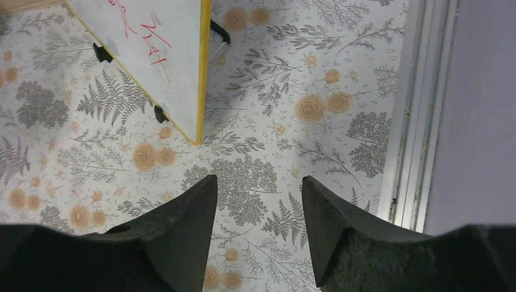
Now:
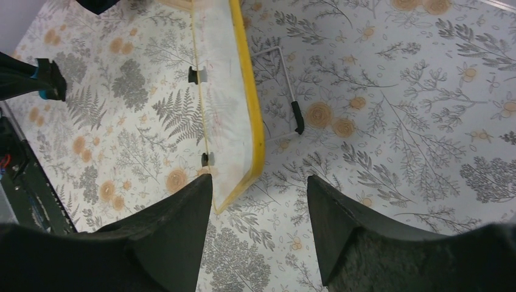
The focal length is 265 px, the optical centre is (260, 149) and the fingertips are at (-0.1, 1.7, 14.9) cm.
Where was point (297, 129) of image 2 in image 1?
[224, 40]
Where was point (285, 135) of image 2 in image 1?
[217, 50]
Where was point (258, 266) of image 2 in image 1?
[261, 169]
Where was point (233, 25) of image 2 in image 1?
out of view
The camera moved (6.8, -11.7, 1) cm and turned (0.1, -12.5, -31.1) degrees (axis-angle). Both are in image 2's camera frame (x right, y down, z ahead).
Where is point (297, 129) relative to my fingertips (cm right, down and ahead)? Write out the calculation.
In image 1: (224, 40)
Lens distortion: small
With the camera's turn undone = (224, 40) rotated by (-0.1, 12.5, 31.1) degrees = (342, 51)
Shift in y = 51 - 129 = -78 px
Pixels from centre = 51 - 149 = -98 px
Depth = (focal length × move down - pixels from centre × move ahead) / shift = (265 × (-11.7) - (-98) × 1) / (-78) = (-3100.5 - (-98)) / (-78) = -3002.5 / (-78) = 38.5 cm
Right of the camera = (x - centre x) × depth / focal length = (297 - 260) × 38.5 / 265 = 5.4 cm
Down from the camera = (y - centre y) × depth / focal length = (129 - 149) × 38.5 / 265 = -2.9 cm
Offset = (right, down, depth) - fingertips = (5.4, -2.9, 38.5) - (-0.1, 1.7, 14.9) = (5.5, -4.6, 23.6) cm
Is that point where the fingertips would close? no
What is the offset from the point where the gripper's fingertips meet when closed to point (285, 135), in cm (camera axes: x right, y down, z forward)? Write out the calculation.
In image 1: (217, 50)
Lens distortion: small
With the camera's turn undone = (217, 50) rotated by (-0.1, 12.5, 31.1) degrees = (330, 57)
Shift in y = 57 - 135 = -78 px
Pixels from centre = 57 - 149 = -92 px
Depth = (focal length × move down - pixels from centre × move ahead) / shift = (265 × (-11.7) - (-92) × 1) / (-78) = (-3100.5 - (-92)) / (-78) = -3008.5 / (-78) = 38.6 cm
Right of the camera = (x - centre x) × depth / focal length = (285 - 260) × 38.6 / 265 = 3.6 cm
Down from the camera = (y - centre y) × depth / focal length = (135 - 149) × 38.6 / 265 = -2.0 cm
Offset = (right, down, depth) - fingertips = (3.6, -2.0, 38.6) - (-0.1, 1.7, 14.9) = (3.7, -3.7, 23.7) cm
Is that point where the fingertips would close? no
